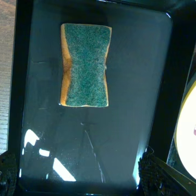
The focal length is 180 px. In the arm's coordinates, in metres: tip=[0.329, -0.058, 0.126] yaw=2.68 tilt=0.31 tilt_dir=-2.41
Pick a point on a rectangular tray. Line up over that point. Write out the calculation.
Rectangular tray: at (136, 109)
Where the gripper would land: (65, 107)
Offset right in the image ≈ 0.096 m
Offset up in the image ≈ -0.005 m
Image right, in the arm's axes = (cos(yaw), sin(yaw)) = (cos(2.68), sin(2.68)) = (-0.895, 0.445)
Image up, in the arm's axes = (-sin(yaw), cos(yaw)) = (-0.445, -0.895)
Move = offset right × image right + offset up × image up = 0.096 × (-0.895, 0.445) + (-0.005) × (-0.445, -0.895) = (-0.084, 0.047) m
Target = tip + move = (0.329, -0.058) + (-0.084, 0.047) = (0.245, -0.011) m
Distance to move = √((-0.084)² + 0.047²) = 0.096 m
Lined up before the move (within 0.02 m)? 0.096 ≥ 0.02, so no
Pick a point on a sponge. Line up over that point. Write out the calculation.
Sponge: at (86, 65)
Where the gripper would land: (65, 107)
Offset right in the image ≈ 0.021 m
Offset up in the image ≈ 0.052 m
Image right, in the arm's axes = (cos(yaw), sin(yaw)) = (cos(2.68), sin(2.68)) = (-0.895, 0.445)
Image up, in the arm's axes = (-sin(yaw), cos(yaw)) = (-0.445, -0.895)
Move = offset right × image right + offset up × image up = 0.021 × (-0.895, 0.445) + 0.052 × (-0.445, -0.895) = (-0.042, -0.037) m
Target = tip + move = (0.329, -0.058) + (-0.042, -0.037) = (0.287, -0.095) m
Distance to move = √((-0.042)² + (-0.037)²) = 0.056 m
Lined up before the move (within 0.02 m)? 0.056 ≥ 0.02, so no
